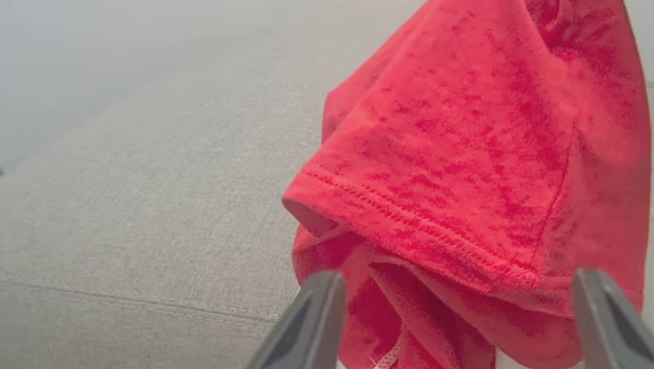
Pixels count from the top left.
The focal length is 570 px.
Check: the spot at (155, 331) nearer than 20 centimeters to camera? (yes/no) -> no
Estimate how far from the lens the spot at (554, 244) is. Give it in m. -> about 0.195 meters
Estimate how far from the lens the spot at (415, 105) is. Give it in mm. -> about 222 millimeters
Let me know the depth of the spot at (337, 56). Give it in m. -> about 0.671 meters
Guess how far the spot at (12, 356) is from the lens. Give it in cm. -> about 43.1 centimeters
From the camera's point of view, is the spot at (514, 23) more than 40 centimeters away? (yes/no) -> no
